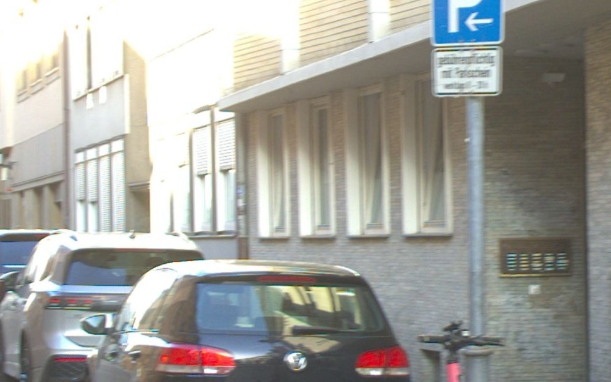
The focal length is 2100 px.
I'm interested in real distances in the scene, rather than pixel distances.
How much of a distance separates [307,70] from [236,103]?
6.15 metres

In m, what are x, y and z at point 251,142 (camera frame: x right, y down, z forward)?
(-0.69, -0.60, 26.70)

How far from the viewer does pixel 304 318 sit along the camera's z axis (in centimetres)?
1270

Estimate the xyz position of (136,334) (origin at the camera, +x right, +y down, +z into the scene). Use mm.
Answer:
(-1203, 1019, 14985)

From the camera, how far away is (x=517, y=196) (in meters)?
17.8

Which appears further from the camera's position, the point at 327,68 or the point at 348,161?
the point at 348,161

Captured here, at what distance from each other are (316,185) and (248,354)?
35.5 feet

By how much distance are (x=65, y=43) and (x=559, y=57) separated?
2974 cm

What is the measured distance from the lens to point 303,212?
77.8 ft

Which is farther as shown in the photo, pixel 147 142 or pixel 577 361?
pixel 147 142

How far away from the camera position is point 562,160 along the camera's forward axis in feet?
58.4

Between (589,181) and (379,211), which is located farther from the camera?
(379,211)

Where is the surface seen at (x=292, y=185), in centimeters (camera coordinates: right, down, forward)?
(-15, -6, 2495)

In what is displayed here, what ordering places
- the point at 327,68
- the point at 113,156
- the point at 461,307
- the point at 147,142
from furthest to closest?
1. the point at 113,156
2. the point at 147,142
3. the point at 327,68
4. the point at 461,307

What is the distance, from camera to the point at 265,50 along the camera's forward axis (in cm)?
2467

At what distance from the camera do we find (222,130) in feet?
93.9

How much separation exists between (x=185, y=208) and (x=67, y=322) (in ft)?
47.8

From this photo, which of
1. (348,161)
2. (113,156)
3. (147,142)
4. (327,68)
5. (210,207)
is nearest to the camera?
(327,68)

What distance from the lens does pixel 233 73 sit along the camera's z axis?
90.9 feet

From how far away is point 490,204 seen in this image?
1814 cm

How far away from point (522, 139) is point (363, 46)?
3.15 m

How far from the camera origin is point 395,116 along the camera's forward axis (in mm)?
21580

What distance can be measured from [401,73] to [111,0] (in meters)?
19.9
